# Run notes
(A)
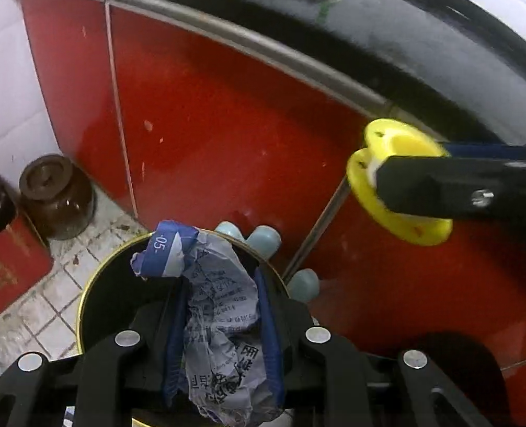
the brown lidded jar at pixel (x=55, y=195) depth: 69.3 cm.
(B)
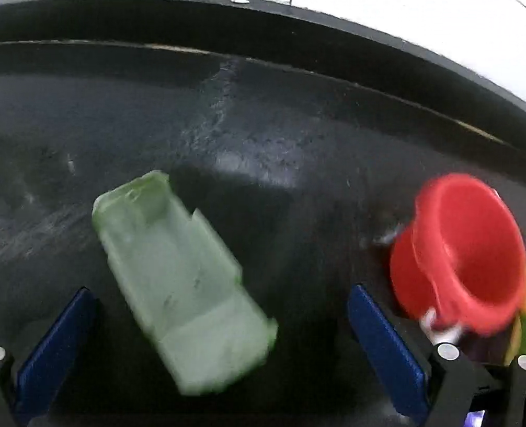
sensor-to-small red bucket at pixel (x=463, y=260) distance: 14.0 cm.
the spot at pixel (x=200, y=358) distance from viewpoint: 8.5 cm.
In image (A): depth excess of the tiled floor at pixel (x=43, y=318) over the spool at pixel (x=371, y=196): 57.5 cm.
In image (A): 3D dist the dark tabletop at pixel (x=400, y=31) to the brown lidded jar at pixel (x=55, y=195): 80.3 cm.
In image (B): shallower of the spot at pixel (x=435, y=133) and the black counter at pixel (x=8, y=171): The black counter at pixel (x=8, y=171).
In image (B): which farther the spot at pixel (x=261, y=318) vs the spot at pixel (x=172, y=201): The spot at pixel (x=172, y=201).
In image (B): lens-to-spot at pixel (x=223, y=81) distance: 18.3 cm.
